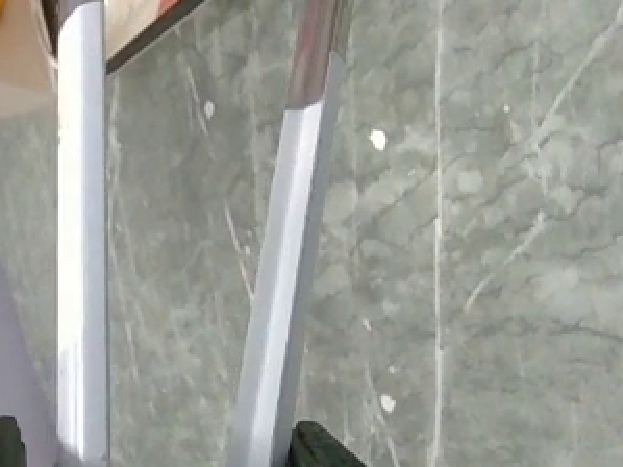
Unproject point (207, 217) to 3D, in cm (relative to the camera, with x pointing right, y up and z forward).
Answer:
(-4.8, 0.7, 41.0)

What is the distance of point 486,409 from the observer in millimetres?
276

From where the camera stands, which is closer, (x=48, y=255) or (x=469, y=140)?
(x=469, y=140)

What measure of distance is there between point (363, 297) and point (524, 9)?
0.122 m

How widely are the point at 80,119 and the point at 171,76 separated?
27.9 cm

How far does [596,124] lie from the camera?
21.8cm

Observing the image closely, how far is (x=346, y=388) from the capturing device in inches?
13.55

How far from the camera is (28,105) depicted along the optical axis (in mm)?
534

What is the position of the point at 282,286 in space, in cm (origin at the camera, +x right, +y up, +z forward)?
(-0.4, -0.8, 12.8)

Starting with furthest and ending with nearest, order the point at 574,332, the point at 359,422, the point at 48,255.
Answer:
the point at 48,255 > the point at 359,422 > the point at 574,332

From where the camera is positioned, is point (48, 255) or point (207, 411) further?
point (48, 255)

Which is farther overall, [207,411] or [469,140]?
[207,411]

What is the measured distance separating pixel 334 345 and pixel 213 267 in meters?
0.095

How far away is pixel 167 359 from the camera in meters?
0.505

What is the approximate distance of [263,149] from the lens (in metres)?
0.349

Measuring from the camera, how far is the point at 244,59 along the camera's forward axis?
13.52 inches

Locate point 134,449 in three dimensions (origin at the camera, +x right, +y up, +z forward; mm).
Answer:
(-124, -151, 615)

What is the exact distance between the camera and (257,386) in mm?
126

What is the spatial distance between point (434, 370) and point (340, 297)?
0.051 metres

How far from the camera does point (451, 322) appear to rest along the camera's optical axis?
0.280m

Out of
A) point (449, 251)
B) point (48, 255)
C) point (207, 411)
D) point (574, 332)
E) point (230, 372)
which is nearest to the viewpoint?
point (574, 332)

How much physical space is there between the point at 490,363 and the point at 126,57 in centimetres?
22.0

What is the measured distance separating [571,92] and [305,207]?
0.114 m
